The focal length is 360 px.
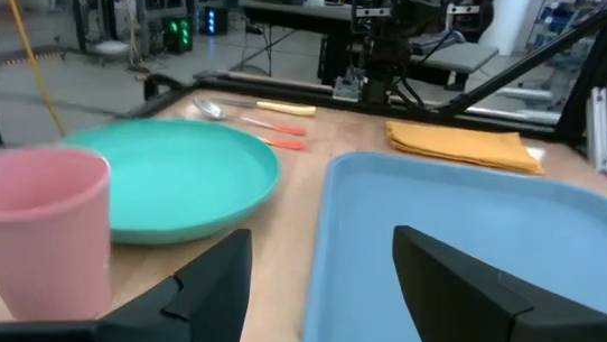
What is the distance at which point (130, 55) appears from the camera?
461.4cm

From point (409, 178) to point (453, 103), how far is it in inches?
12.02

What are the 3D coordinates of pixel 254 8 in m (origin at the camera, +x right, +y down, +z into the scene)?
(-0.171, -0.563, 1.254)

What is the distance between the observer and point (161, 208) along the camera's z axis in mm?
367

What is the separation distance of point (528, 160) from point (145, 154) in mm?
557

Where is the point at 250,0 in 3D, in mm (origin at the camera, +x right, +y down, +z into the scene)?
(-186, -591, 1254)

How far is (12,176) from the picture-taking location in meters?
0.218

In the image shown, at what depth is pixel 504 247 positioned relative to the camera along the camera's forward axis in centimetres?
38.1

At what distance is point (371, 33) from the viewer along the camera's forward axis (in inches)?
21.33

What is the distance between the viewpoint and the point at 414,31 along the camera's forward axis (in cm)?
50.6

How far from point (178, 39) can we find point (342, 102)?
5.098 m

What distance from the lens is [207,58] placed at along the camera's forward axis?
16.338 feet

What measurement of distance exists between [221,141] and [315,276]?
26.9 centimetres

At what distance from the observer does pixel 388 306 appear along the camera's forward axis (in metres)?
0.291

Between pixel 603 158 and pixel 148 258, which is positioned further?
pixel 603 158

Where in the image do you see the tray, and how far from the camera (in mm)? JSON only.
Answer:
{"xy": [473, 216], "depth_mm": 425}

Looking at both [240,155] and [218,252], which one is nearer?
[218,252]

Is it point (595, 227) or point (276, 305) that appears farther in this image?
point (595, 227)
